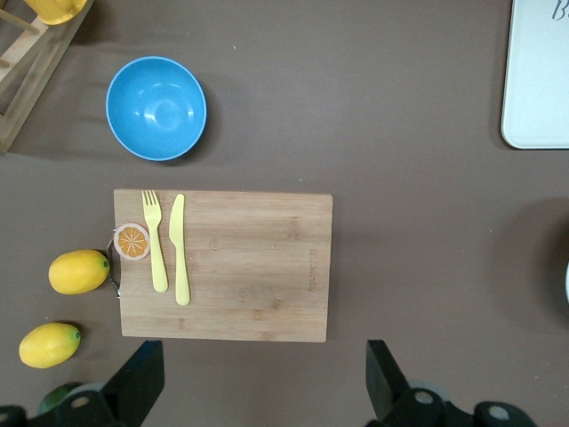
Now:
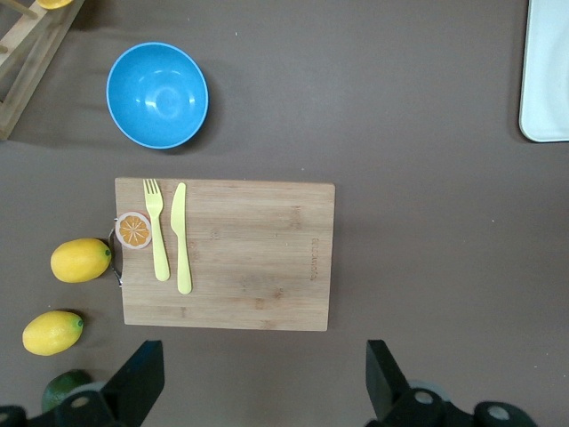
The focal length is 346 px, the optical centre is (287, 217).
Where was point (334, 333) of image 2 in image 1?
[333, 343]
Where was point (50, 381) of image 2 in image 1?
[46, 394]
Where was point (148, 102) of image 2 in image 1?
[147, 115]
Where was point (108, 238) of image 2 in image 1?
[106, 250]
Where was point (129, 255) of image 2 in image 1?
[127, 266]
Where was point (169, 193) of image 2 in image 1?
[167, 204]
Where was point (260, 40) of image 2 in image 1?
[257, 53]
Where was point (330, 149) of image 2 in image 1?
[327, 160]
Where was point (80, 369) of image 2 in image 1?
[77, 382]
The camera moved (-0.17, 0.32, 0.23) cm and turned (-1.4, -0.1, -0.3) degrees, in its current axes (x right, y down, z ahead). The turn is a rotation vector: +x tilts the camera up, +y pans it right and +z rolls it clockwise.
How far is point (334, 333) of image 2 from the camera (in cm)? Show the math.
Match in image 1: (333, 343)
Lens distortion: small
Without the rotation = (333, 343) rotated by (1.4, 0.1, 0.3) degrees = (333, 334)
Parallax in x = 333 - 334 = -1 px, too small to triangulate
Depth ≈ 57.5 cm
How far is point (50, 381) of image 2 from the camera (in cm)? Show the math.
Match in image 1: (46, 394)
Lens distortion: small
Without the rotation = (46, 394) rotated by (1.4, 0.1, 0.3) degrees = (49, 382)
Parallax in x = 49 - 50 = -1 px, too small to triangulate
Depth ≈ 59.7 cm
